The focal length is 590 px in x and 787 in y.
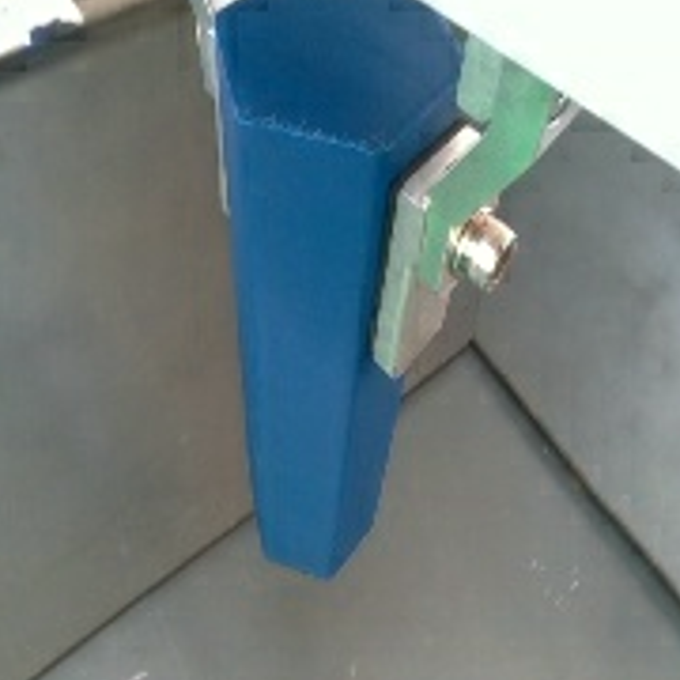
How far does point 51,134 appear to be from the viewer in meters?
0.28

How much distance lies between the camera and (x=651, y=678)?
0.34 metres

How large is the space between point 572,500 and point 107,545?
0.28m

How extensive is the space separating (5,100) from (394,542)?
274mm

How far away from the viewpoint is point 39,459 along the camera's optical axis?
0.28 m

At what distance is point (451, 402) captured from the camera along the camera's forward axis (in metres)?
0.41

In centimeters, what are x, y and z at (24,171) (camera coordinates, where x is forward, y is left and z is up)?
(27.3, 15.1, 6.1)

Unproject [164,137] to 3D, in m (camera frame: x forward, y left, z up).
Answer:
(0.306, 0.092, 0.079)

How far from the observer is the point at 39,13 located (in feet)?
1.80

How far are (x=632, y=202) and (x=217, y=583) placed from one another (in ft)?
0.99

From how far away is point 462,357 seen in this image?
43.0 centimetres

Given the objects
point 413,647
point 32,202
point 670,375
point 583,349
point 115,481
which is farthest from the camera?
point 583,349

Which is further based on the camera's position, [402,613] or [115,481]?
[402,613]

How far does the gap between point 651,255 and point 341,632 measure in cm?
24.9

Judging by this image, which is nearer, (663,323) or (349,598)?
(349,598)

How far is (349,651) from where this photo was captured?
0.32 meters

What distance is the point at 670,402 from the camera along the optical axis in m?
0.36

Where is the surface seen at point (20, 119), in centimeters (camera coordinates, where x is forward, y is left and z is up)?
(27.2, 15.2, 7.9)

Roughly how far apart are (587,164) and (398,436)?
0.17 m

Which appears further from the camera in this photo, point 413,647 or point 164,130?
point 413,647

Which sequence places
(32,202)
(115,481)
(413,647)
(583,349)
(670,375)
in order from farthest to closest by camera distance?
(583,349)
(670,375)
(413,647)
(115,481)
(32,202)

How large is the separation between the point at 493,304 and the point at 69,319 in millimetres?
277

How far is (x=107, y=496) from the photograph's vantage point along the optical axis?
0.30m
